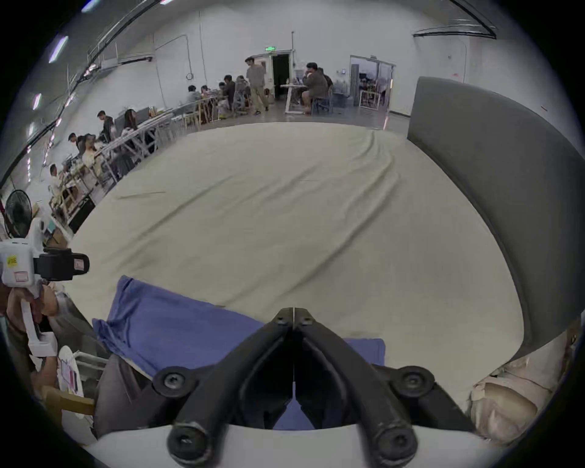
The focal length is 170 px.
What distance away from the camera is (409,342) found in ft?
0.716

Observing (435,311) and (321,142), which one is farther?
(321,142)

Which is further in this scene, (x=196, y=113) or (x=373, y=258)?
(x=196, y=113)

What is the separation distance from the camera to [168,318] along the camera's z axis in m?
0.251

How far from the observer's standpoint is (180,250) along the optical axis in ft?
1.199

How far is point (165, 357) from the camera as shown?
0.201 metres

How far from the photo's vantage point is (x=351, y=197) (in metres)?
0.471

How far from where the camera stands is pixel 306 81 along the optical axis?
281.8 centimetres

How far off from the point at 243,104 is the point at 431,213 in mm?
5005

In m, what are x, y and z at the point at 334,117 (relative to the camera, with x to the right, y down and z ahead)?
(1.003, -2.804, 3.492)

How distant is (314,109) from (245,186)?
13.782 ft

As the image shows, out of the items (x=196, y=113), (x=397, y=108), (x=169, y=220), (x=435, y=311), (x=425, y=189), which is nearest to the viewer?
(x=435, y=311)

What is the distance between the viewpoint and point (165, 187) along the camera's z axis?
1.882 feet

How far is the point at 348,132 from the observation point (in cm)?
92.8

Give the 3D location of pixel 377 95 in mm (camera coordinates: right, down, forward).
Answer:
(3286, -5367, 4747)

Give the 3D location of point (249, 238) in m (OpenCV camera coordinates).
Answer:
(-0.098, 0.010, 0.384)

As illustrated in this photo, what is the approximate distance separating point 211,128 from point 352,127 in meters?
3.690

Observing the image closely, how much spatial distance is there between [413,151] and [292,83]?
3.918m

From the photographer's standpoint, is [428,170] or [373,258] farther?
[428,170]

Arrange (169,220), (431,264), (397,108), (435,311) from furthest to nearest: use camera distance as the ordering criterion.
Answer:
(397,108), (169,220), (431,264), (435,311)

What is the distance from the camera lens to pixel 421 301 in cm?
26.4

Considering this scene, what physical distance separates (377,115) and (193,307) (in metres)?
6.417

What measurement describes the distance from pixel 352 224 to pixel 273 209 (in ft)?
0.662
